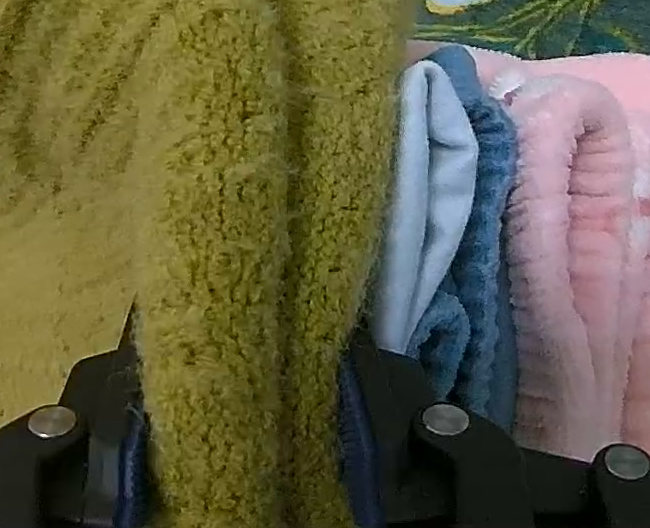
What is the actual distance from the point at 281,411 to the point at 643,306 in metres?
0.105

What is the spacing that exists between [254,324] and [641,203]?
0.109m

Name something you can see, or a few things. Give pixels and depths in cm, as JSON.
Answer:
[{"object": "blue garment", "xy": [453, 182], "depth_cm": 11.4}, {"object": "pink garment", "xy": [631, 201], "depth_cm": 14.0}]

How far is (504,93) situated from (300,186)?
6.7 cm

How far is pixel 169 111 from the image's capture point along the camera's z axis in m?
0.088

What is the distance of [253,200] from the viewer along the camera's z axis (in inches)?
3.48

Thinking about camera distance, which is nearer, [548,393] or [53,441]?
[53,441]

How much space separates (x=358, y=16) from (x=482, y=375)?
77 mm

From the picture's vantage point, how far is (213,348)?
3.34 inches

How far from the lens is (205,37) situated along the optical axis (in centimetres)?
8.8

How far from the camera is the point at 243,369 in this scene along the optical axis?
86mm

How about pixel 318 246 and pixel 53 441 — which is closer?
pixel 53 441

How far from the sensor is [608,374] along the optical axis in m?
0.136

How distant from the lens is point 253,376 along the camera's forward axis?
8.7 cm

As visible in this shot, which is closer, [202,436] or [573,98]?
[202,436]

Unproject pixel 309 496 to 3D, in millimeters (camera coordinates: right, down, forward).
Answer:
(-2, 38, 95)

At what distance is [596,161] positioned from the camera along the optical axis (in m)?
0.135

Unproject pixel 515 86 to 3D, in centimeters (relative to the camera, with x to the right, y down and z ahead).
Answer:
(4.6, -4.0, 13.7)
